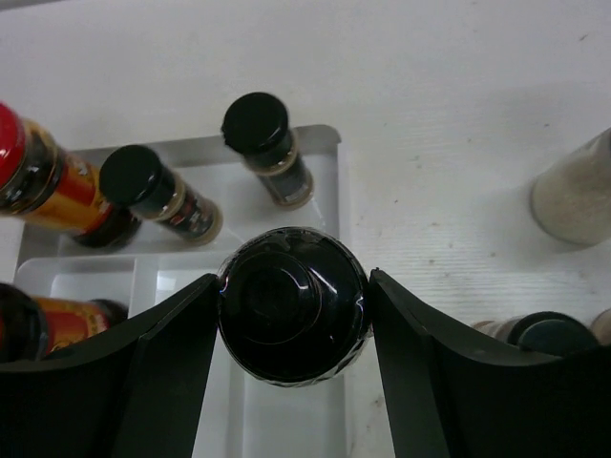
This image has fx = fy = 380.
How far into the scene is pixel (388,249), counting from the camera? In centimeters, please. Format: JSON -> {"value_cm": 29.4}
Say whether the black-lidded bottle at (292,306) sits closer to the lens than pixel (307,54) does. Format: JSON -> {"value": true}
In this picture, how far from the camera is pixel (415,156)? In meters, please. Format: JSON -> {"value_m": 0.311}
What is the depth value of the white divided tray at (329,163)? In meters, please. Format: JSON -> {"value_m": 0.318}
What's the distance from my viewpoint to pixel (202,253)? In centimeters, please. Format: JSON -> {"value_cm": 28.8}
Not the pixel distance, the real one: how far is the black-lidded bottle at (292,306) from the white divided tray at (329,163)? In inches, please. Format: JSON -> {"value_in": 8.5}
